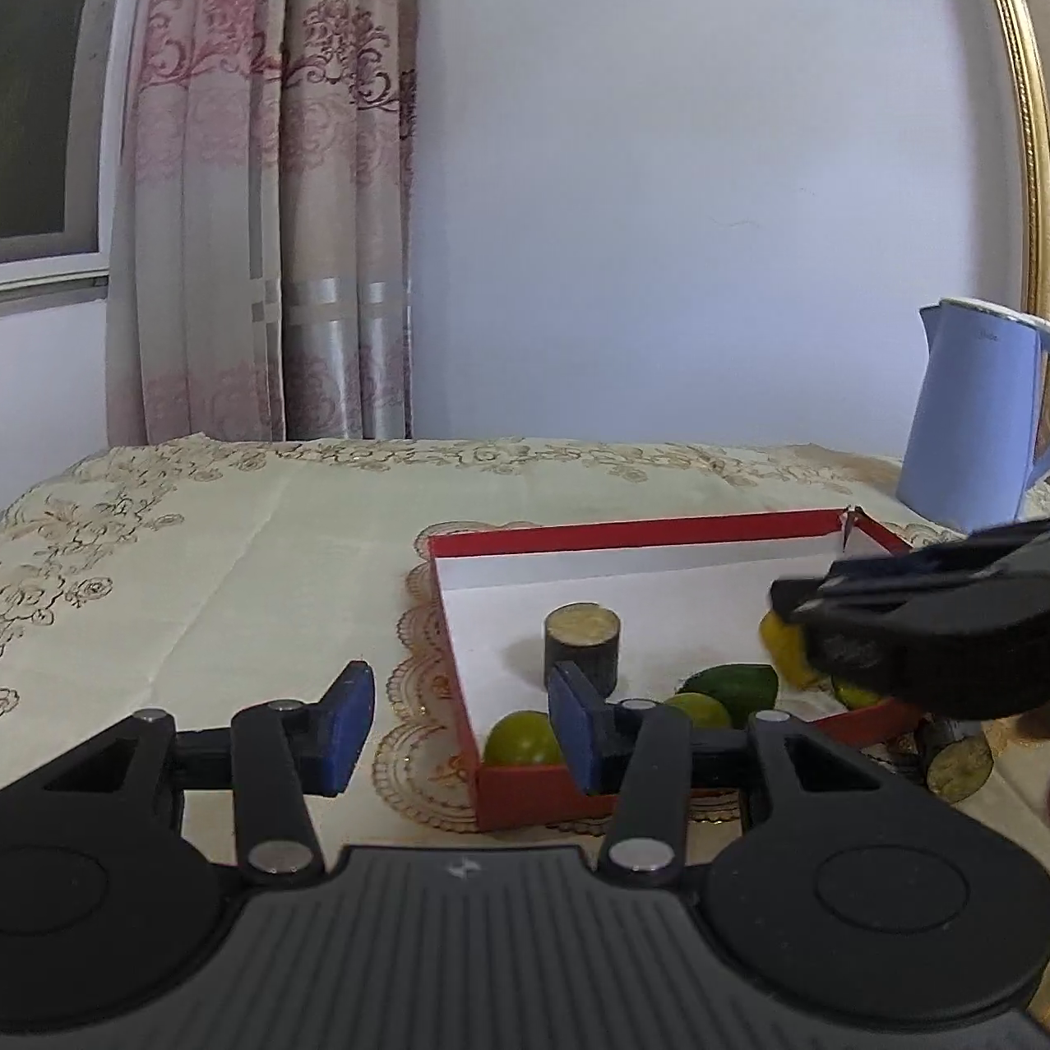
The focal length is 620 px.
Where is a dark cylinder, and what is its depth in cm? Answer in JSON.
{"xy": [580, 632], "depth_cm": 26.1}
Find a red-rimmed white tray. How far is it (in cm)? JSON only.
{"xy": [684, 584], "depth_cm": 36.6}
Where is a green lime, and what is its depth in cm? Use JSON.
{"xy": [525, 736], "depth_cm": 20.6}
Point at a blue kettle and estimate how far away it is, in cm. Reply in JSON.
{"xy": [968, 465], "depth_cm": 45.4}
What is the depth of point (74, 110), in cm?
64.0
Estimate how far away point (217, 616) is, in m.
0.330
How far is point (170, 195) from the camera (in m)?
0.692
